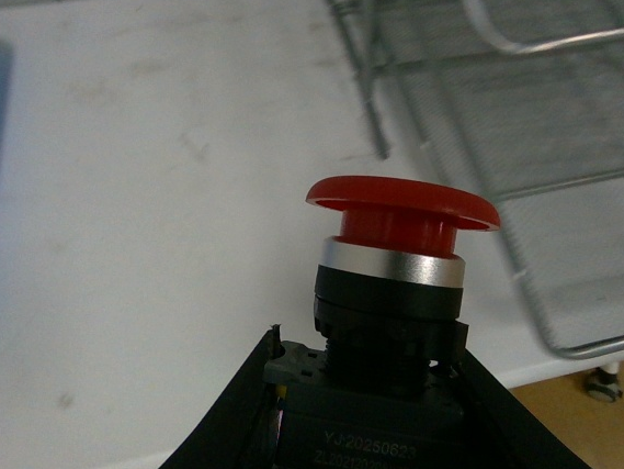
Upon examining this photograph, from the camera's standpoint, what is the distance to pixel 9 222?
13.77 inches

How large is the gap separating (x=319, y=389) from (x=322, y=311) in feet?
0.05

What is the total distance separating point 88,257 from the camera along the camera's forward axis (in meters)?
0.34

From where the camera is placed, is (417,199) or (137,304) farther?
(137,304)

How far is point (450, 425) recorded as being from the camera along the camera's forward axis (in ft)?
0.24

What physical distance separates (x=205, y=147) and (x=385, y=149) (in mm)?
157

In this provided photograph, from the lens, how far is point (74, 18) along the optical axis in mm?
466

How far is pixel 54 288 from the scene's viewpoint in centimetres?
32.4

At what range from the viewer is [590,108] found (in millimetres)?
406

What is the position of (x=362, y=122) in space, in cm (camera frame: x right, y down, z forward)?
(4.6, -10.1, 39.7)

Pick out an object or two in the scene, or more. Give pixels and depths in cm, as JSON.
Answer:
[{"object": "button", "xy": [403, 201], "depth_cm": 7.5}]

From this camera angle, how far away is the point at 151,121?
400 mm

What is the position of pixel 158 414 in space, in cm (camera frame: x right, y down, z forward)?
(-10.0, 11.7, 28.2)

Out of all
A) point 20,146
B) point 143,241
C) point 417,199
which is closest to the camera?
point 417,199

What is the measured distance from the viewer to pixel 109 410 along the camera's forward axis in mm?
283

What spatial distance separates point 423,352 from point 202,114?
37.2cm
